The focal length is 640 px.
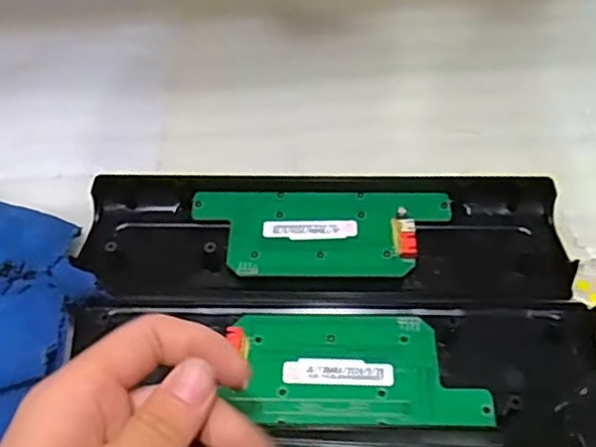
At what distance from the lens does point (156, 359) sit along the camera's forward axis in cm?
22.4

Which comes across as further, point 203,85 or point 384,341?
point 203,85

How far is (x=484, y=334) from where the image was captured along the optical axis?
0.989 ft

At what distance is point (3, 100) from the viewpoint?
1.383 feet

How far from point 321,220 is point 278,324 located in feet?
0.210

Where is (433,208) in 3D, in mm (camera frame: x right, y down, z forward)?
(73, -8, 343)

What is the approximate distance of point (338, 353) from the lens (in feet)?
0.960

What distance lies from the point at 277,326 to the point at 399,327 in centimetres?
5.7

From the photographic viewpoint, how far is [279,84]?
0.432 m

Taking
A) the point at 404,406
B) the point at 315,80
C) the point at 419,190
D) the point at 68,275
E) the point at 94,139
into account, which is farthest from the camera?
the point at 315,80

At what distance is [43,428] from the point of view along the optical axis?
0.626 feet

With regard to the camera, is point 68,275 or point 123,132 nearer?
point 68,275

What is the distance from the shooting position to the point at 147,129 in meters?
0.398

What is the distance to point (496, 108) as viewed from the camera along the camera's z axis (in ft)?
1.346

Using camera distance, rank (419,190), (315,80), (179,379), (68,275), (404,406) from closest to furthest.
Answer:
1. (179,379)
2. (404,406)
3. (68,275)
4. (419,190)
5. (315,80)

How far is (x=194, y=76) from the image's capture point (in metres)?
0.429

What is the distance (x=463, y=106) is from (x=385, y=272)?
0.151m

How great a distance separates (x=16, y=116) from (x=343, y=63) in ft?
0.723

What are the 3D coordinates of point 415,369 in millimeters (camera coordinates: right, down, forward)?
(53, 66, 287)

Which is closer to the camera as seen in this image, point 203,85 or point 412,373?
point 412,373

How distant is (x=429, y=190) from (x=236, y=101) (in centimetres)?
14.6

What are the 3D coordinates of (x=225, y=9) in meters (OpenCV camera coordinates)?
(-0.055, -0.161, 0.478)

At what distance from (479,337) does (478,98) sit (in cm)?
18.2
